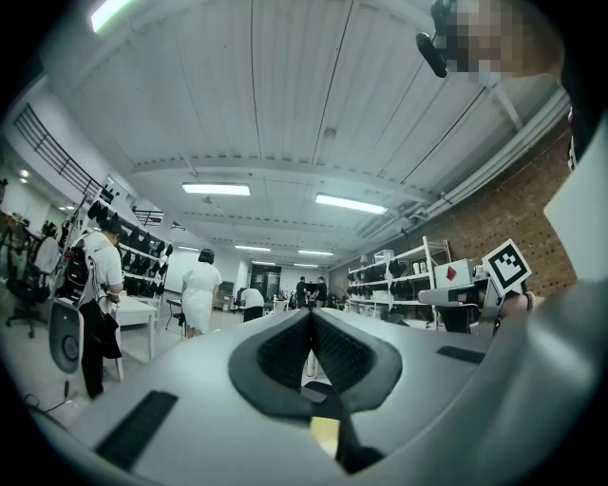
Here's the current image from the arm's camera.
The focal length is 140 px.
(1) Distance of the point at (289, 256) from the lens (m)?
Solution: 5.198 m.
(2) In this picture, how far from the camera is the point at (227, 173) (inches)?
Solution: 81.3 in.
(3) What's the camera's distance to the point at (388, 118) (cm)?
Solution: 115.5 cm.
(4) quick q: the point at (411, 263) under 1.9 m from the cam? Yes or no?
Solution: No.
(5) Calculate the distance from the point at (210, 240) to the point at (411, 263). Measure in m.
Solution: 5.932 m.
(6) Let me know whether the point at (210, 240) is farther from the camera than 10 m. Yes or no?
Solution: No.
